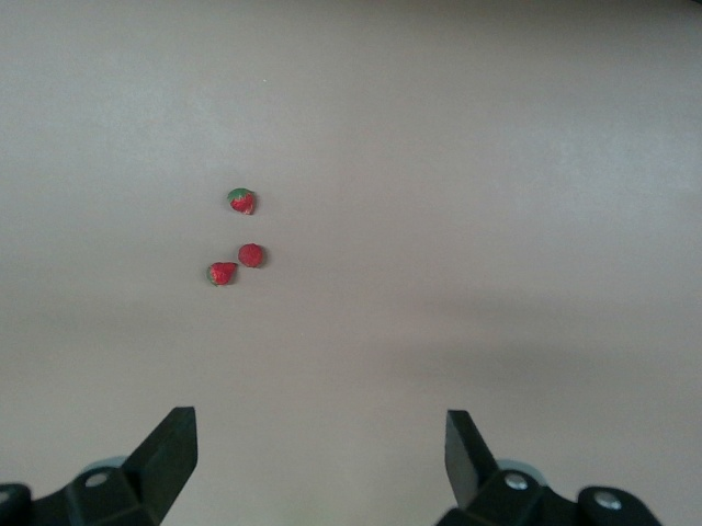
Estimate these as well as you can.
For this image, determine the depth of point column 616, row 459. Report lengths in cm. Reply in plain English.
That's 65.3 centimeters.
Work out how far point column 670, row 156 is from point column 388, row 425. Report lengths in cm. Reply in plain English.
Roughly 54.8 centimeters.
Distance, point column 591, row 223 to point column 305, row 411 (cm)? Reply in plain English.
They're about 49.1 centimeters apart.
